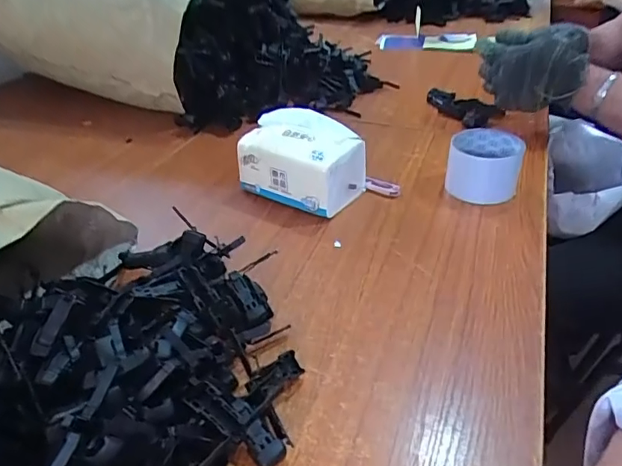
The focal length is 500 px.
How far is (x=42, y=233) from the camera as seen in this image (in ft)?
1.627

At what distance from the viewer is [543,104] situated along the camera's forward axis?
69.1 centimetres

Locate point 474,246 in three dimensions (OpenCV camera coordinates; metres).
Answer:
(0.173, 0.015, 0.531)

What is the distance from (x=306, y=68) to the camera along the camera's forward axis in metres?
0.942

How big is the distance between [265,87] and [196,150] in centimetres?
19.6

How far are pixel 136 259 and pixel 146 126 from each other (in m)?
0.393

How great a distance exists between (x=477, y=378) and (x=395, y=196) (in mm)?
272

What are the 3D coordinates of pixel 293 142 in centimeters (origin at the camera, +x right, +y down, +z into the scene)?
(-2.0, -10.3, 56.7)

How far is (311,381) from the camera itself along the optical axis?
1.288 feet

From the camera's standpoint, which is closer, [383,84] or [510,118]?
[510,118]

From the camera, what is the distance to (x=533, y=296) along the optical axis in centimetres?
45.9

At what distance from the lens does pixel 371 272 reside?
1.643 ft

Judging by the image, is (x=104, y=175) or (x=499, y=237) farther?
(x=104, y=175)

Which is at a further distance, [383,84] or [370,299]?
[383,84]

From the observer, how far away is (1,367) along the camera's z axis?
0.331 m

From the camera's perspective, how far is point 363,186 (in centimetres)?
61.9

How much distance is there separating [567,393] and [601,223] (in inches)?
13.24

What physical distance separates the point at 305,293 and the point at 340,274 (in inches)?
1.80

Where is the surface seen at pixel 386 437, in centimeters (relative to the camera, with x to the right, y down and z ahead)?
(5.3, 14.5, 35.3)

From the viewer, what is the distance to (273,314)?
444 millimetres

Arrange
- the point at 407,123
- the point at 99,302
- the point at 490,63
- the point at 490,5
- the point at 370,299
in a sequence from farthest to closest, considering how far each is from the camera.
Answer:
the point at 490,5
the point at 407,123
the point at 490,63
the point at 370,299
the point at 99,302

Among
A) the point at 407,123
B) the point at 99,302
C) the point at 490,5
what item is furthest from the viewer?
the point at 490,5

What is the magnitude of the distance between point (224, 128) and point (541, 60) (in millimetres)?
463
